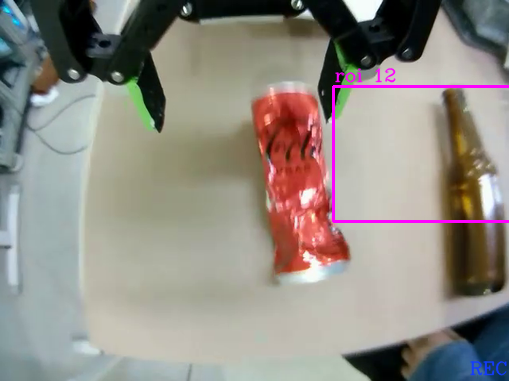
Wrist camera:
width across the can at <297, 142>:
4.1 cm
